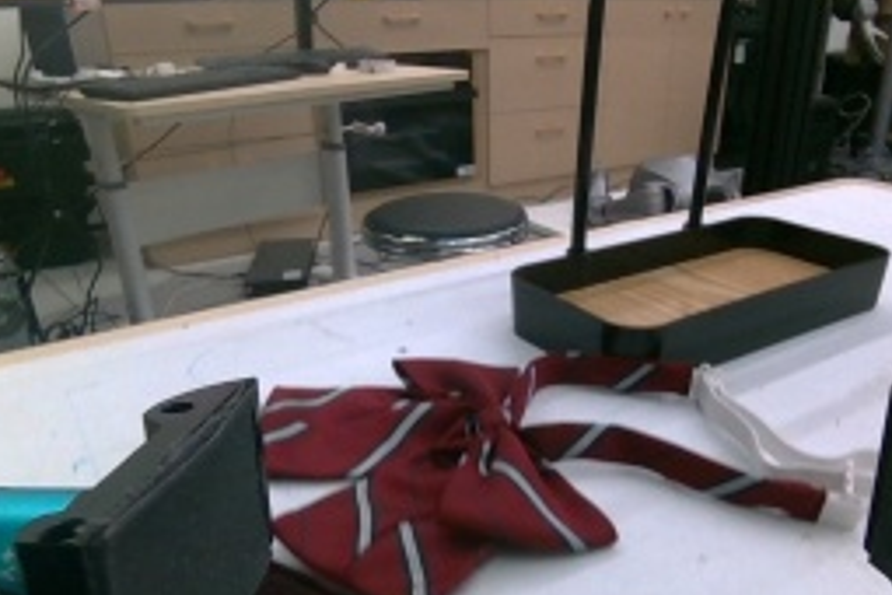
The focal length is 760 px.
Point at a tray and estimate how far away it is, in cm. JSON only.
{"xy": [638, 292], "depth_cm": 41.3}
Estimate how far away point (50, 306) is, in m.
2.12
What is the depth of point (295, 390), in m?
0.32
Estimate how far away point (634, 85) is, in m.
3.22
